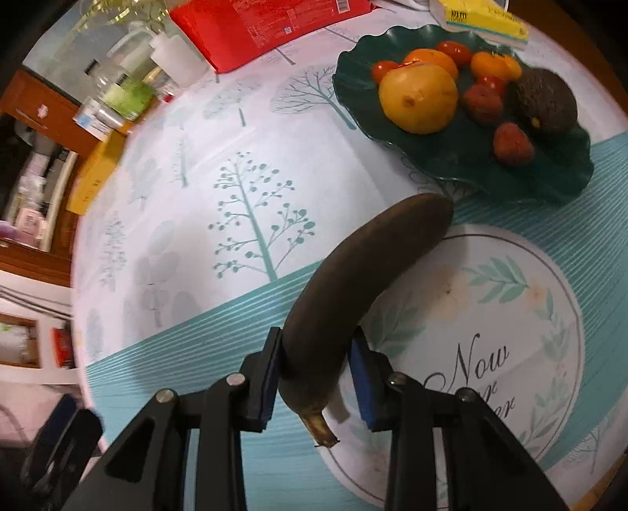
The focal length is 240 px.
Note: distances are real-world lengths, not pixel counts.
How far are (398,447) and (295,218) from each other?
144mm

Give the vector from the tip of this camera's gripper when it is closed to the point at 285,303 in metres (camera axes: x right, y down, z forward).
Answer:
(-0.020, -0.015, 0.022)

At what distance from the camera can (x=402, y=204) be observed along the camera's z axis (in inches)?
4.17

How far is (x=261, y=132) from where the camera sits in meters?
0.191

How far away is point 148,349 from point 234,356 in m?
0.111

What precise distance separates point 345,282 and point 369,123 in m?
0.107

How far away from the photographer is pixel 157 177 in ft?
0.766

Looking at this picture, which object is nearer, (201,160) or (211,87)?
(201,160)

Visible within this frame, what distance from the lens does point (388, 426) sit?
0.064 m

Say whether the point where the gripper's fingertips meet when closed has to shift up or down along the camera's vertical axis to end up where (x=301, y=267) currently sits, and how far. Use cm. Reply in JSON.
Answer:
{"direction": "up", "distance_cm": 3.8}

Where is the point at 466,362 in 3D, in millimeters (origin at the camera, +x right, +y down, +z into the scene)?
(88, 53, 111)

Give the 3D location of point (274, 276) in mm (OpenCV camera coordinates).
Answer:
(-27, 4, 157)

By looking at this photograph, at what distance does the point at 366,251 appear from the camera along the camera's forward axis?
102 mm

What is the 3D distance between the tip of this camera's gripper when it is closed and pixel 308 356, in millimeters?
28

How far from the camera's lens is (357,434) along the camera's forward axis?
121 mm

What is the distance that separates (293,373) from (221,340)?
0.081 m

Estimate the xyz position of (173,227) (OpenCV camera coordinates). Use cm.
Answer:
(-13.7, -4.1, 20.1)

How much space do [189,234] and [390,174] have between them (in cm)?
17.1

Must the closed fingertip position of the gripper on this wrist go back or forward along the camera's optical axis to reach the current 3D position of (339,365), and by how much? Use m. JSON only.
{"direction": "back", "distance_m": 0.021}

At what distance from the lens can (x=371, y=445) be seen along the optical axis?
11.6cm

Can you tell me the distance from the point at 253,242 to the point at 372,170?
0.321ft

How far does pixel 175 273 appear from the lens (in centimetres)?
18.8

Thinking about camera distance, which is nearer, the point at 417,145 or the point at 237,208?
the point at 417,145

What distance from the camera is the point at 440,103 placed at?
104 millimetres

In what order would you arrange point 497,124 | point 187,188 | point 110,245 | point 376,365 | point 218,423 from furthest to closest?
1. point 110,245
2. point 187,188
3. point 497,124
4. point 376,365
5. point 218,423

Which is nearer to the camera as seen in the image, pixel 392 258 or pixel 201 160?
pixel 392 258

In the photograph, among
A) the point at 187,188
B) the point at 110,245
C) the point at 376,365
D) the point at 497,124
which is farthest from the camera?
the point at 110,245
